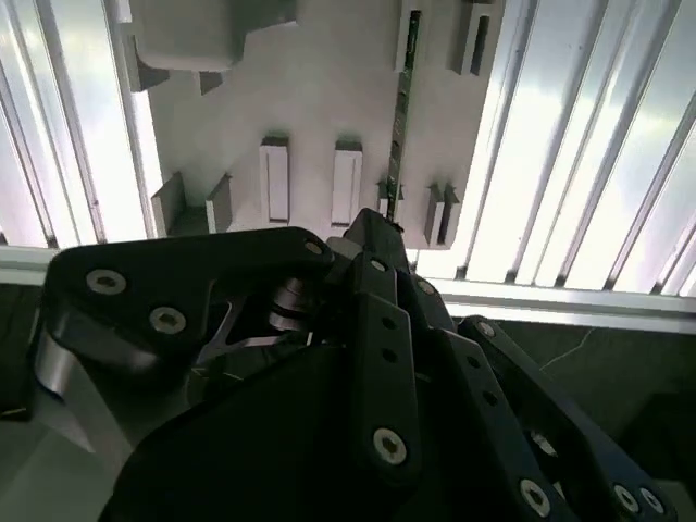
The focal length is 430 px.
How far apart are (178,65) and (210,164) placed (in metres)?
0.164

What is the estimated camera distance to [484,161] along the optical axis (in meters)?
0.289

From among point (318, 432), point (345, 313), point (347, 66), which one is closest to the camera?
point (318, 432)

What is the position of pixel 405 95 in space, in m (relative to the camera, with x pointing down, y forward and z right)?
(-0.094, 0.250, 0.034)

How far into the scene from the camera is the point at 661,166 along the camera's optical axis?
28.8 cm

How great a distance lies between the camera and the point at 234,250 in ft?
0.323

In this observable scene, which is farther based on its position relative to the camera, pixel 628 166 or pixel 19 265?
pixel 19 265

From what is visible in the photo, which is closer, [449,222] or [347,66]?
[347,66]

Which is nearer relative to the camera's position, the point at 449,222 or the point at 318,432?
the point at 318,432

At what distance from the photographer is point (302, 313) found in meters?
0.114

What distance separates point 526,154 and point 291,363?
0.259 m

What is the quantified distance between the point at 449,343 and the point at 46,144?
0.312 metres

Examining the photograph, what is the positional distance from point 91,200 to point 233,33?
244mm

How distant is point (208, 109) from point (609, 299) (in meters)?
0.335

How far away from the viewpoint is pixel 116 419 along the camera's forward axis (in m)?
0.070

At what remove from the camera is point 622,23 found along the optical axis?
24.5cm

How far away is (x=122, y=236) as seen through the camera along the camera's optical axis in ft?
1.072

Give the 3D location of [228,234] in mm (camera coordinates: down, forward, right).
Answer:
(-6, 103, -28)

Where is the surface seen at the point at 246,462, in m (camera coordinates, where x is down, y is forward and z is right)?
(0.029, 0.061, -0.014)

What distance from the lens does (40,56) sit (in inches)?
10.24

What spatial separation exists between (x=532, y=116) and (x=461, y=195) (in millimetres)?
65

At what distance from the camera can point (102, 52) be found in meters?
0.259

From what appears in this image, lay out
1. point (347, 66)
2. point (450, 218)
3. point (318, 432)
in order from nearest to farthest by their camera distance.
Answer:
point (318, 432), point (347, 66), point (450, 218)
